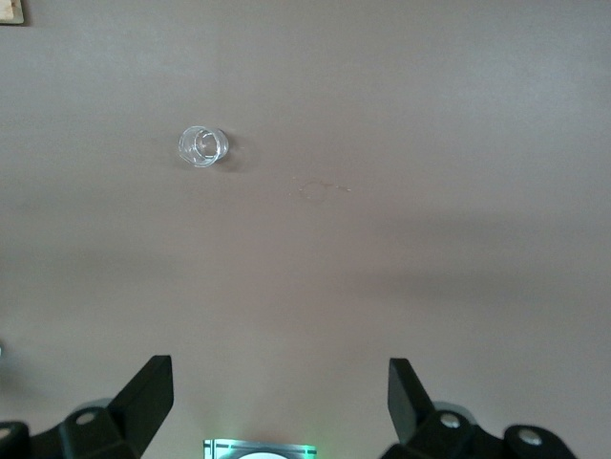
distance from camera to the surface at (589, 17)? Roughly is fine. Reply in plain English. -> About 45 cm from the camera.
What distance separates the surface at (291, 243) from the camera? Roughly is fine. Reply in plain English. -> It's about 53 cm away.
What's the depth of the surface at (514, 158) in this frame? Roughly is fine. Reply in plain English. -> I'd say 50 cm.
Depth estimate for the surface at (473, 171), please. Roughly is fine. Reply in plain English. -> 51 cm from the camera.
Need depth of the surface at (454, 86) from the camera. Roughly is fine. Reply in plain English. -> Somewhere near 47 cm.
